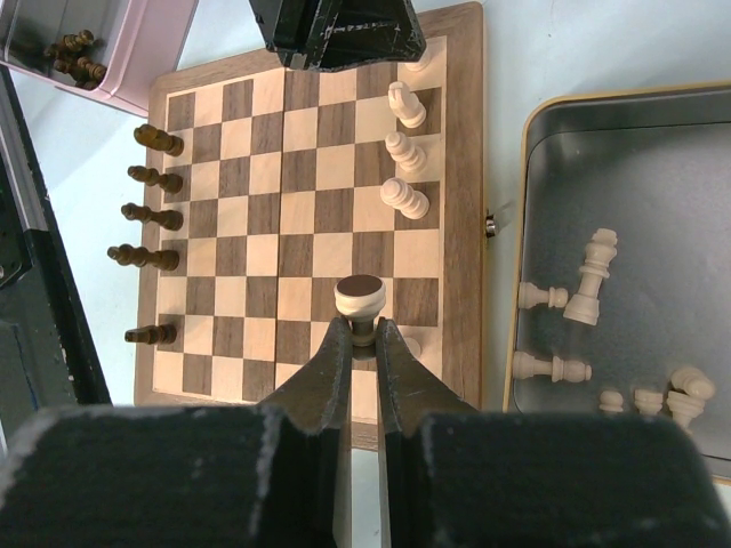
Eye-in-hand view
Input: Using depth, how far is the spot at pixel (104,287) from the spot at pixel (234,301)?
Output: 0.182 m
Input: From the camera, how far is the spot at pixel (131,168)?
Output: 0.330 m
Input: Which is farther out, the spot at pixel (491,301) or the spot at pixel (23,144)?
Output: the spot at pixel (23,144)
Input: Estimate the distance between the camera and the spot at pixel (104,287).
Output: 0.430 m
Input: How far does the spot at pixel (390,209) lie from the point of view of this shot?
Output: 0.291 m
